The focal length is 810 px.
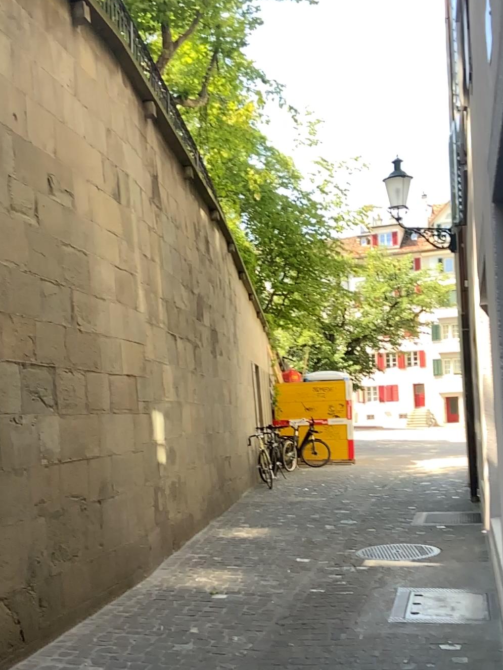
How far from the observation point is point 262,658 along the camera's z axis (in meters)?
4.21

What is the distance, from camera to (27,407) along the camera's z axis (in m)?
4.72

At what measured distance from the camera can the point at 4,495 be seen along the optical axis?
4377mm

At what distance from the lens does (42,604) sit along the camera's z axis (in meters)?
4.65
